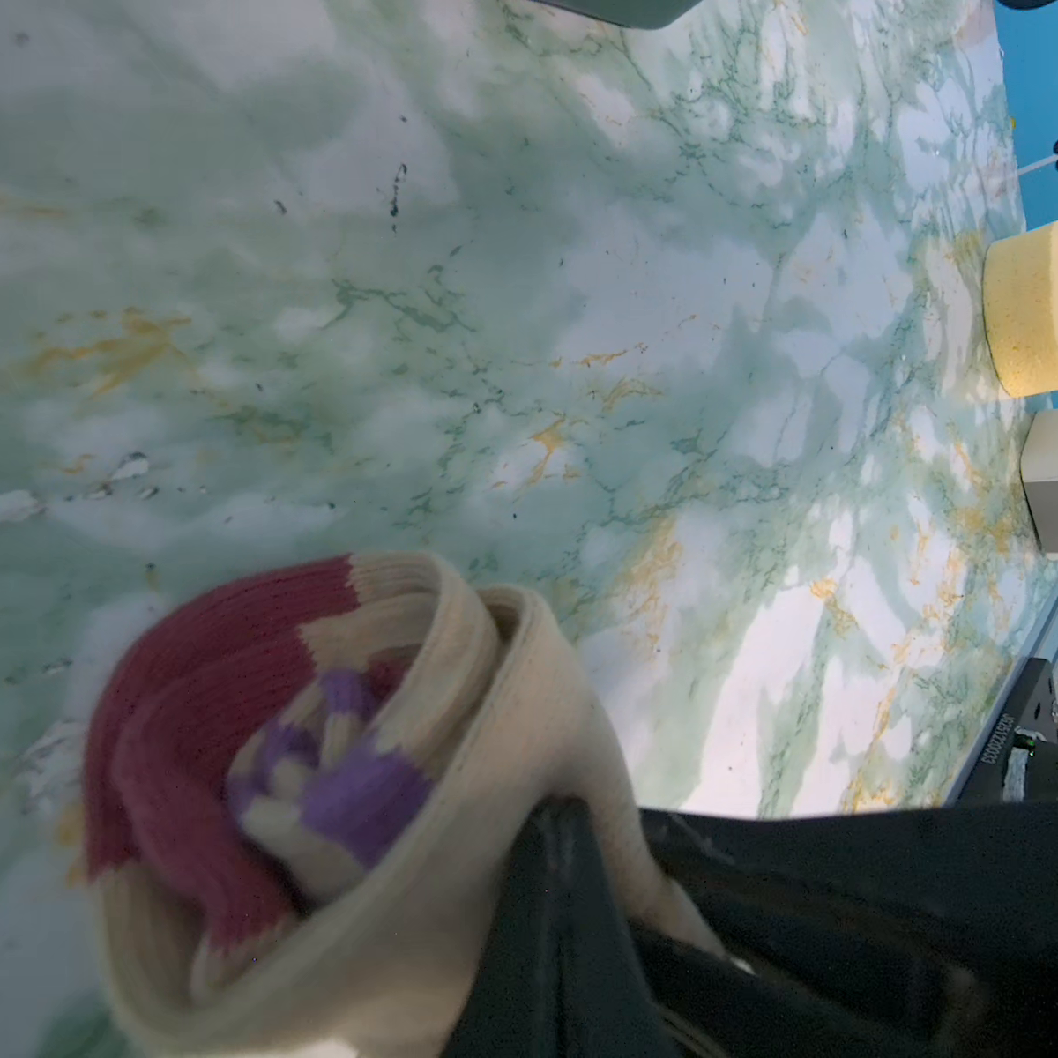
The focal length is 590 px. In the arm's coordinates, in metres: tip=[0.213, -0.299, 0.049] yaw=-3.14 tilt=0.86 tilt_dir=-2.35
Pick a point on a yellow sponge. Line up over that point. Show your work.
Yellow sponge: pixel (1031, 288)
Spot straight below the gripper: (425, 764)
Gap right in the picture: about 0.392 m
Gap up in the picture: about 0.194 m
Picture right, in the arm's axes = (cos(yaw), sin(yaw)) = (cos(-3.14), sin(-3.14)) = (-1.000, -0.002)
Picture up, in the arm's axes = (-sin(yaw), cos(yaw)) = (0.002, -1.000)
Move = gap right * picture right + gap up * picture up = 0.392 * (-1.000, -0.002) + 0.194 * (0.002, -1.000) = (-0.392, -0.195) m
New position = tip + move = (0.213, -0.299) + (-0.392, -0.195) = (-0.179, -0.494) m
Distance to move = sqrt((-0.392)^2 + (-0.195)^2) = 0.438 m
Lined up before the move (within 0.02 m)? 0.438 >= 0.02, so no
